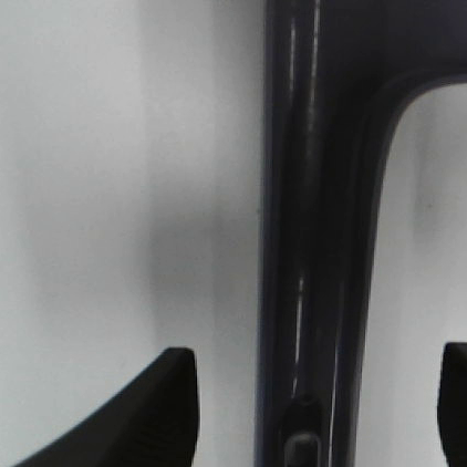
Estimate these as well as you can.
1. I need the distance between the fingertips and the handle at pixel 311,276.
4.8cm
